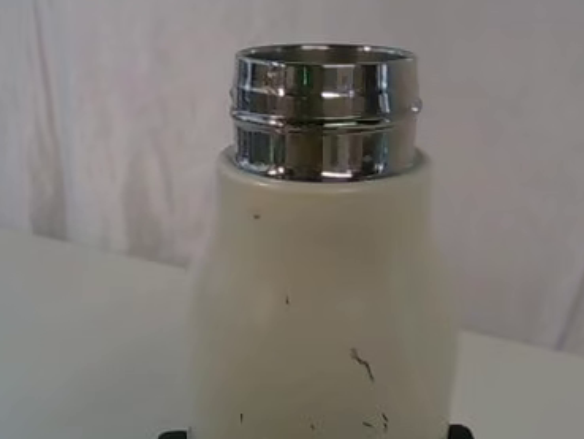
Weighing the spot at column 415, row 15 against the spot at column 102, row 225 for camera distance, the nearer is the spot at column 415, row 15.
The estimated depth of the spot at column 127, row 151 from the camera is six hundred twenty-two millimetres.
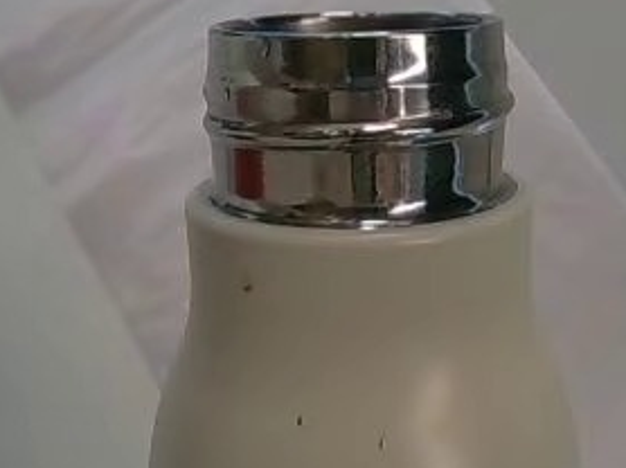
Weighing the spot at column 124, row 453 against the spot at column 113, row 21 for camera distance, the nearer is the spot at column 124, row 453.
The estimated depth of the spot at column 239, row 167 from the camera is one hundred eighteen millimetres.
